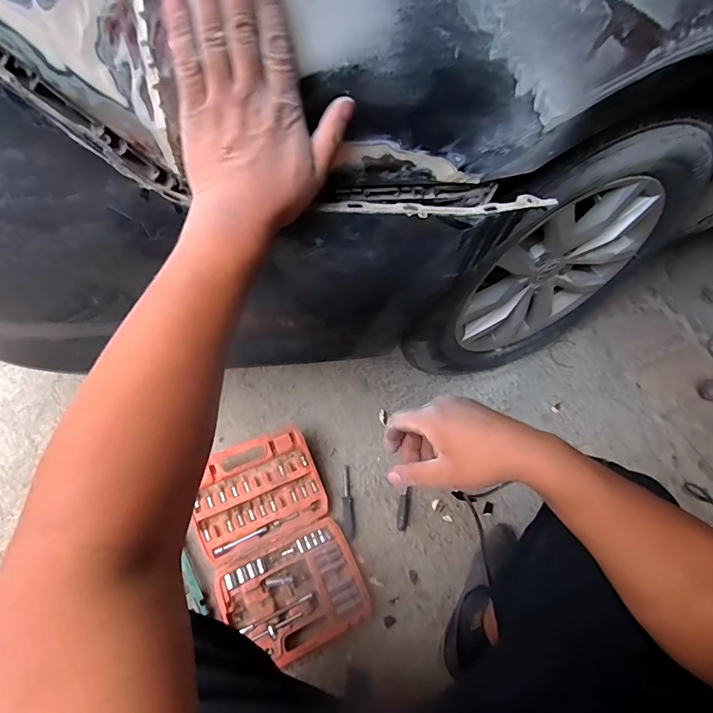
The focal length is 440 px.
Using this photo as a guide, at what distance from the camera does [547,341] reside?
1.133m

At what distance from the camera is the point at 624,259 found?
91.4 centimetres

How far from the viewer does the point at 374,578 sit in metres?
0.845

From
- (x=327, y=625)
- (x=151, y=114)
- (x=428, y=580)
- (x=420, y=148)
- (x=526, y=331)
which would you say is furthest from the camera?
(x=526, y=331)

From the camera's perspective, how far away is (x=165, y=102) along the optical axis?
340 millimetres

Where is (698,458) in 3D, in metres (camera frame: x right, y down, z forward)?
(0.785, 0.233, 1.004)

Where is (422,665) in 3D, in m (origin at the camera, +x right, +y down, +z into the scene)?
(0.119, 0.564, 0.798)

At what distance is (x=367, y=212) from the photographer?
0.421 m

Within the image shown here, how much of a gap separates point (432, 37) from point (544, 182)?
0.296 meters

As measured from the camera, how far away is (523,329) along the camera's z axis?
1.014 m

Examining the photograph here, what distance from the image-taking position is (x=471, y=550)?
891 mm

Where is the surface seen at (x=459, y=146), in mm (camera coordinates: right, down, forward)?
(104, -211, 439)

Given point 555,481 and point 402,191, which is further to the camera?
point 402,191

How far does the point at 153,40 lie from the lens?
0.310 metres

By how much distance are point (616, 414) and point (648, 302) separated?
38.5 cm

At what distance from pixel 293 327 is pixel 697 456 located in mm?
1005

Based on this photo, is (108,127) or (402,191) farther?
(402,191)

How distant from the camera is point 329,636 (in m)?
0.767

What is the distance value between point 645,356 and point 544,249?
596 millimetres

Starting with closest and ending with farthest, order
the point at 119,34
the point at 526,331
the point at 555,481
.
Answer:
1. the point at 119,34
2. the point at 555,481
3. the point at 526,331

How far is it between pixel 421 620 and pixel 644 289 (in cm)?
105.6

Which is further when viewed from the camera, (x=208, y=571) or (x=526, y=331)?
(x=526, y=331)

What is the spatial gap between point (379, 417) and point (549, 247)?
503 millimetres
